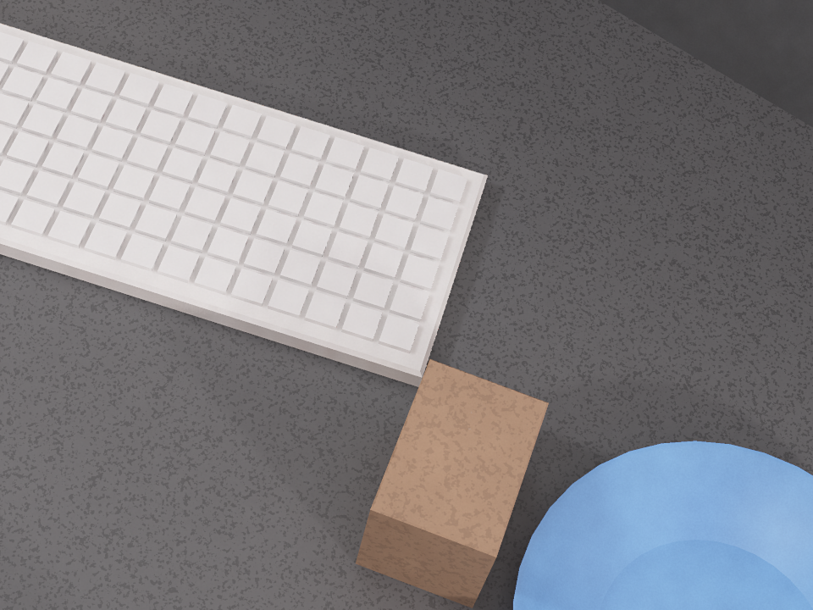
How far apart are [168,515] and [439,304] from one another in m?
0.17

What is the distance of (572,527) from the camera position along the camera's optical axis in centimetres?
71.9

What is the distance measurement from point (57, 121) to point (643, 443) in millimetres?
340

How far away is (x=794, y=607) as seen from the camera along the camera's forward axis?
2.391ft

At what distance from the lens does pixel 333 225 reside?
0.79 metres

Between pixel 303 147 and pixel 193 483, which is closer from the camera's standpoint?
pixel 193 483

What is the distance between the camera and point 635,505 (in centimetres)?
73.5

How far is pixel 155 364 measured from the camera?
0.76 m

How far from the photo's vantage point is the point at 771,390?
31.29 inches

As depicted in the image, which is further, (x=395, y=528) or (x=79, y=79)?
(x=79, y=79)

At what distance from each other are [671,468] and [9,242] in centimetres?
34.0

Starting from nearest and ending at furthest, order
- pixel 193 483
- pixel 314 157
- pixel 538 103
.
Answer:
pixel 193 483
pixel 314 157
pixel 538 103

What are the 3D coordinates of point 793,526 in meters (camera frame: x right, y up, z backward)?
(0.184, -0.105, -0.741)

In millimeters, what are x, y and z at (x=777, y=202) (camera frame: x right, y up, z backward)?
(205, 57, -859)

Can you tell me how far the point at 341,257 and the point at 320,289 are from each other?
2.1cm

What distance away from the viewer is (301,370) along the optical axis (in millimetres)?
764

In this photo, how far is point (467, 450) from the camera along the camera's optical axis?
0.68 m

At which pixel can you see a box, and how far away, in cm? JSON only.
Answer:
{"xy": [451, 484], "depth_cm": 67.4}
